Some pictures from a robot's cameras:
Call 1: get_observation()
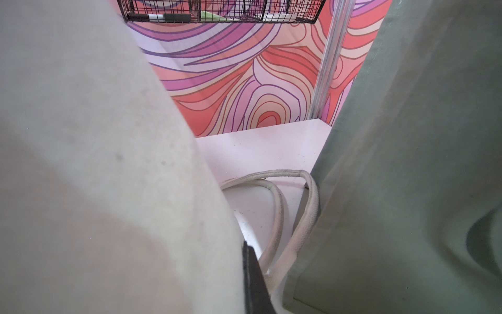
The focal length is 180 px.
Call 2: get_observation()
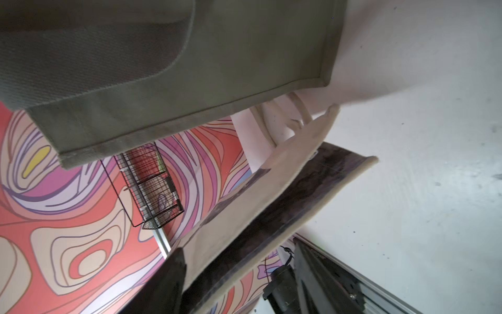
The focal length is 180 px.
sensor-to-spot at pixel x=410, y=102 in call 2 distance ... 6.6 in
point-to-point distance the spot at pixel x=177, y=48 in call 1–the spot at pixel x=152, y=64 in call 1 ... 2.8 in
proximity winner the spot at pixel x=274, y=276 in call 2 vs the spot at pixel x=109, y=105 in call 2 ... The spot at pixel x=109, y=105 in call 2
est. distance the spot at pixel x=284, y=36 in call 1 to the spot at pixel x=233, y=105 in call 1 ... 9.2 in
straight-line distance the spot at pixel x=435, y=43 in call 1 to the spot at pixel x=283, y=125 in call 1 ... 20.3 in
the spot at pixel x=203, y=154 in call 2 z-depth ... 26.0 in
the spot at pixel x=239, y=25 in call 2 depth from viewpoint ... 5.6 in
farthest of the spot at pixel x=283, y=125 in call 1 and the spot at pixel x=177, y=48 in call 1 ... The spot at pixel x=283, y=125 in call 1
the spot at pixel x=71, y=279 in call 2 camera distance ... 20.5 in
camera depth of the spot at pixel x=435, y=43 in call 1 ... 3.0 in
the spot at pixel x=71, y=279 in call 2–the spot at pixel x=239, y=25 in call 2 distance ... 30.3 in
